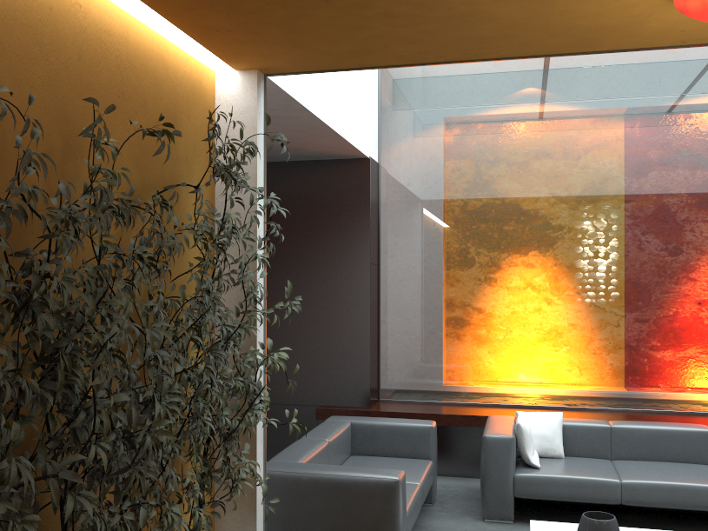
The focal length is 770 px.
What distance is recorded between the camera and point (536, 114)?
297 inches

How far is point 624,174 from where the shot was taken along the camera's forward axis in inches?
290

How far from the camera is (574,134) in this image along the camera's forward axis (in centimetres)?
746

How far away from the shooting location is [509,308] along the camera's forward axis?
7.56 m

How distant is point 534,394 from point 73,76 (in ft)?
18.7

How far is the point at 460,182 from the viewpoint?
7682 mm

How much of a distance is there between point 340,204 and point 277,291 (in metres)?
1.06

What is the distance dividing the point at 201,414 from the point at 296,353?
4.53 m

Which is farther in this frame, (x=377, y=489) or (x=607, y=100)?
(x=607, y=100)

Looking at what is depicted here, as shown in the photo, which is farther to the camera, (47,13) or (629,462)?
(629,462)

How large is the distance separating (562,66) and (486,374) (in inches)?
120

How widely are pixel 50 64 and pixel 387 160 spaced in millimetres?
5257

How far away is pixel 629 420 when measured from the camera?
22.5 feet

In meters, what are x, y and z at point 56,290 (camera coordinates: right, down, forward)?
(-0.89, 0.07, 2.26)

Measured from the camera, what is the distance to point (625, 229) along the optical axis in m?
7.35

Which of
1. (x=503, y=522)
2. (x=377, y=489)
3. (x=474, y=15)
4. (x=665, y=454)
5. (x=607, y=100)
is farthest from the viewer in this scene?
(x=607, y=100)

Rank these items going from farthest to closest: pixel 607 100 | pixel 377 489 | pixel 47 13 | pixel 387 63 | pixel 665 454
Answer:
pixel 607 100, pixel 665 454, pixel 377 489, pixel 387 63, pixel 47 13

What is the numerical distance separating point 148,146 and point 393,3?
4.19 feet

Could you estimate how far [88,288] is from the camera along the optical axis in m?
2.46

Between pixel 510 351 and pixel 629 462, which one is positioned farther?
pixel 510 351

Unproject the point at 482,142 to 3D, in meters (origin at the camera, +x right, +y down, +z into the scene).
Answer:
(1.26, -1.21, 7.65)

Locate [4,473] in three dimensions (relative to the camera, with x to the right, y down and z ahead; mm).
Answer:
(-1046, 622, 2261)

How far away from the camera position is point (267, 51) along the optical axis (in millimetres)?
3960
